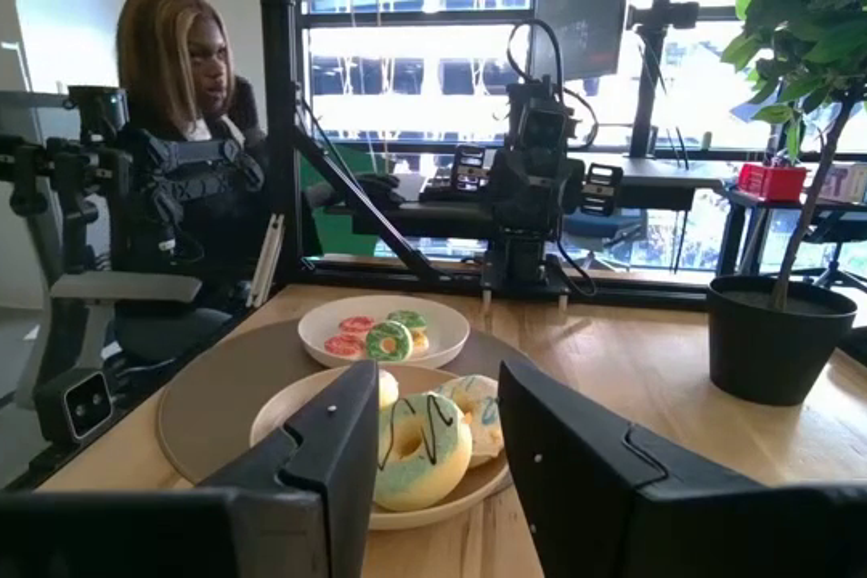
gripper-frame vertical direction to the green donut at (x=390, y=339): Down.
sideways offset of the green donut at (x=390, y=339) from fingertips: 1.8cm left.
